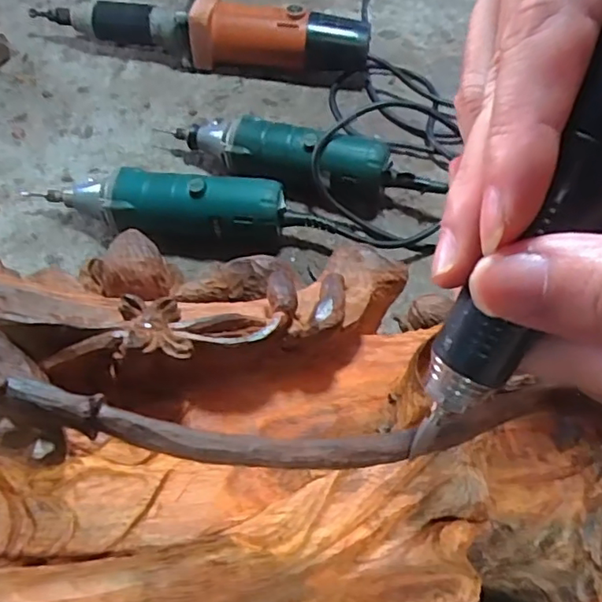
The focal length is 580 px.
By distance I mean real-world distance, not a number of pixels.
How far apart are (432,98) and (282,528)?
57.7cm

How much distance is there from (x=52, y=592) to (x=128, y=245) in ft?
0.45

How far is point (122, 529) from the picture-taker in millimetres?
158

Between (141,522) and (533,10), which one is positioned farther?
(141,522)

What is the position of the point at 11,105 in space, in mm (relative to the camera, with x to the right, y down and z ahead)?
(-312, -210, 627)

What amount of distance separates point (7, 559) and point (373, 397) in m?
0.12

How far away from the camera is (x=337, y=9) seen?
788 mm

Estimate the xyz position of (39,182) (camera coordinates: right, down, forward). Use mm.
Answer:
(-251, -114, 559)

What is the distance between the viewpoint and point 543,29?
0.12 meters

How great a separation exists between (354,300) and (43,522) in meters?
0.12

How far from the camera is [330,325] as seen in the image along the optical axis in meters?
0.19

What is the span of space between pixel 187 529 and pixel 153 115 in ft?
1.79

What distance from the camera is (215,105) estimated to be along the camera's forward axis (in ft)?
2.10

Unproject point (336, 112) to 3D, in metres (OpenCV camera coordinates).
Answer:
(0.039, -0.207, 0.638)

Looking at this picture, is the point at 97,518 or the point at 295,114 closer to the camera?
the point at 97,518

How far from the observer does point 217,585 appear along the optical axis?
0.527 ft

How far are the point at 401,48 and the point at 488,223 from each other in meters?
0.68

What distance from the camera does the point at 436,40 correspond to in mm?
741

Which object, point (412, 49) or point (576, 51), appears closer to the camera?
point (576, 51)

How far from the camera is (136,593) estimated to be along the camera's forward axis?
0.15 m

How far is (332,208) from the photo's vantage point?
543 millimetres

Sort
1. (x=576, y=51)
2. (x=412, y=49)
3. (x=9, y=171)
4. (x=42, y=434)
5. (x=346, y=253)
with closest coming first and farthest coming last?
(x=576, y=51), (x=42, y=434), (x=346, y=253), (x=9, y=171), (x=412, y=49)

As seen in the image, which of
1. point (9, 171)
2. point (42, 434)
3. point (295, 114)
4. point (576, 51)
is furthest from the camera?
point (295, 114)
